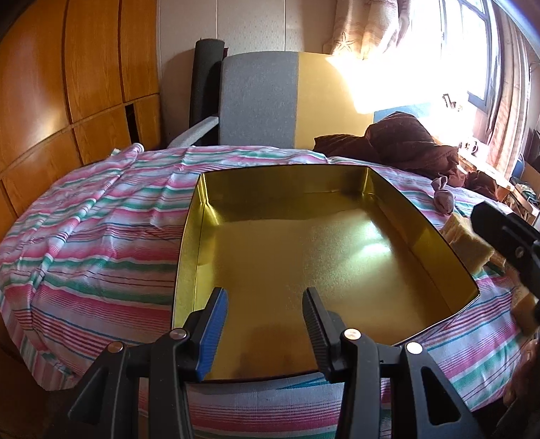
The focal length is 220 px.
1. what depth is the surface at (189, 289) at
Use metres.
0.174 m
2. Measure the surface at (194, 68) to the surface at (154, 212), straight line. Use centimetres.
103.8 cm
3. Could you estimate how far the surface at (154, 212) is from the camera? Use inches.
11.8 in
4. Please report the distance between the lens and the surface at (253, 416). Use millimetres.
108 mm
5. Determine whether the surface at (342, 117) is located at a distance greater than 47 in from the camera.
no
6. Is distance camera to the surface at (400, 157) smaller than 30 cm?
no
